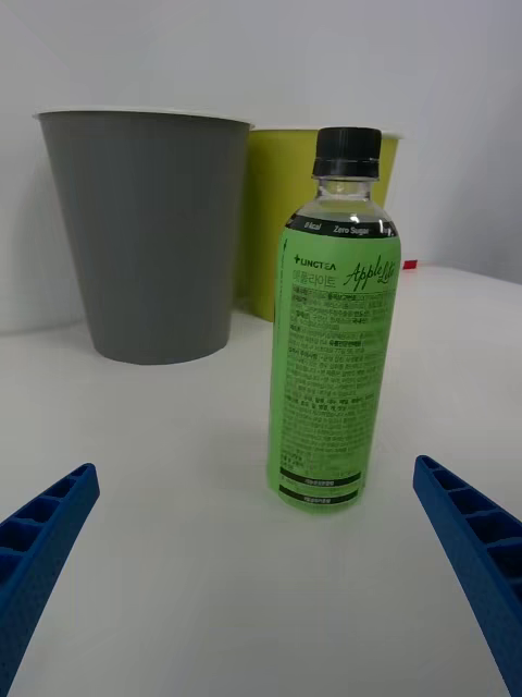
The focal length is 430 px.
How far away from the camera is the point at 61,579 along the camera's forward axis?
0.203 meters

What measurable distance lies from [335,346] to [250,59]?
517mm

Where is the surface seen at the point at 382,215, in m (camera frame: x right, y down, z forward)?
(0.057, -0.062, 0.196)

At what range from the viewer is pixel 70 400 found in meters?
0.364

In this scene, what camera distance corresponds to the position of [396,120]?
0.722 m

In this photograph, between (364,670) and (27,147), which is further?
(27,147)

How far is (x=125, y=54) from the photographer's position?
47.1 cm

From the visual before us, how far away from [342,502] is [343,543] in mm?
28

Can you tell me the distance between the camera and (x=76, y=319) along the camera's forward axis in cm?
54.0

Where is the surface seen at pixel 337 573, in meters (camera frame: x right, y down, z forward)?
(0.038, 0.108, 0.205)

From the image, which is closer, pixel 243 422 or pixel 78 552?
pixel 78 552

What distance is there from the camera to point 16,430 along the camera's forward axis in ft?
1.052

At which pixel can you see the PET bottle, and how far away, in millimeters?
(333, 327), 202 millimeters

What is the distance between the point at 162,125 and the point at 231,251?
0.444 feet

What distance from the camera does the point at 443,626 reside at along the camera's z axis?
180 millimetres

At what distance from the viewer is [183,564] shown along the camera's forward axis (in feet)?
0.692

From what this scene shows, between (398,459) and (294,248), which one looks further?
(398,459)

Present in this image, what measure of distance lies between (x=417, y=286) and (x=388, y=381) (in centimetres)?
39.5
